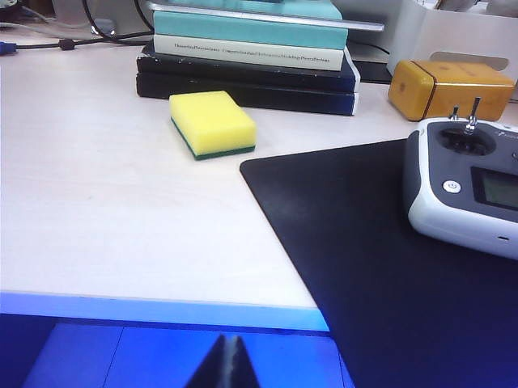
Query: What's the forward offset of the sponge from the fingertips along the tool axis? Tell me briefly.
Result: Still 303 millimetres.
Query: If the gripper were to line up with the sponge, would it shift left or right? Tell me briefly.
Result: Left, I think.
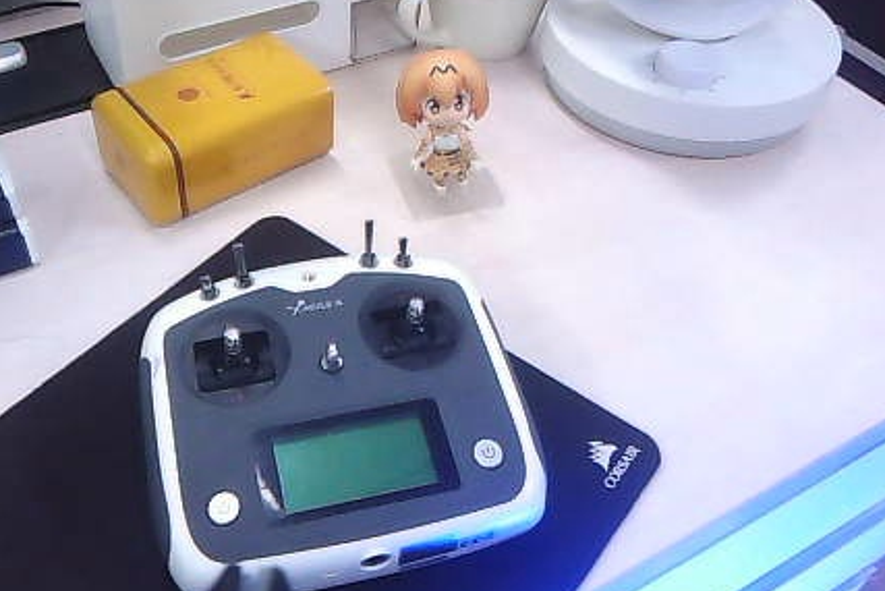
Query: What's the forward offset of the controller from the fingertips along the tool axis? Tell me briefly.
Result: Still 256 millimetres.
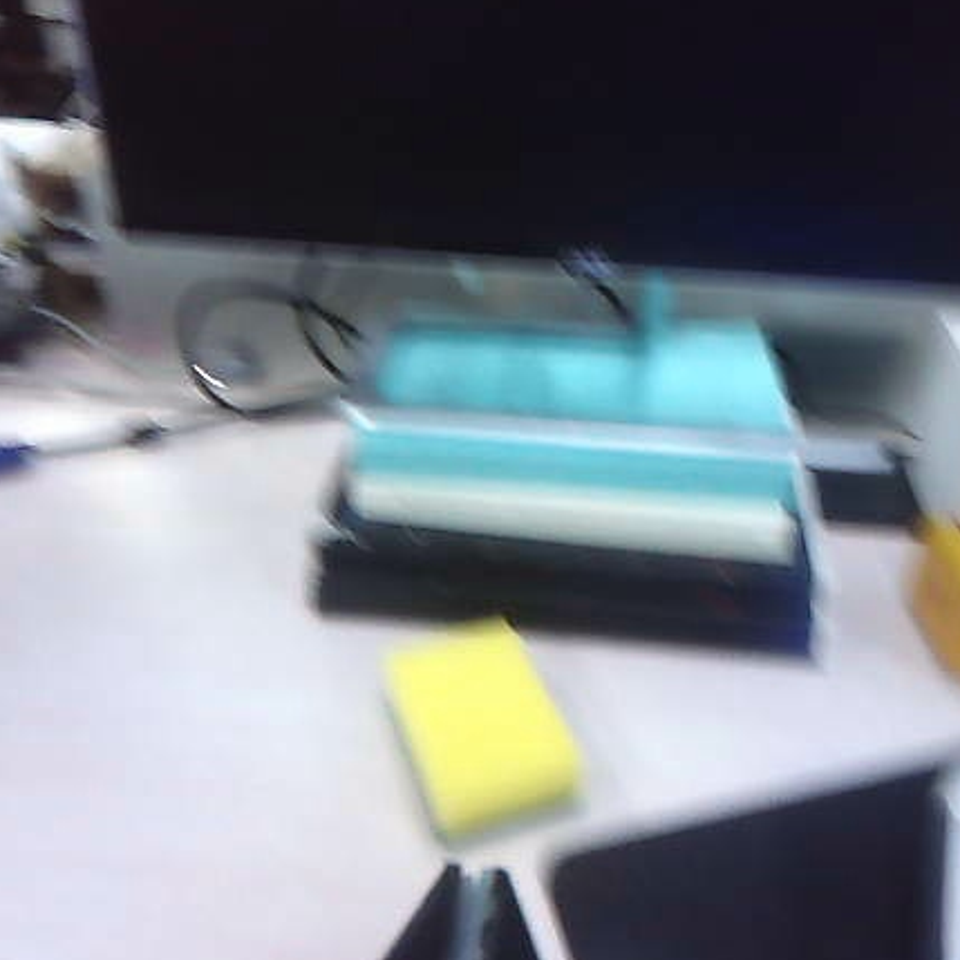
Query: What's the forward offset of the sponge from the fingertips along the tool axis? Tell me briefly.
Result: Still 290 millimetres.
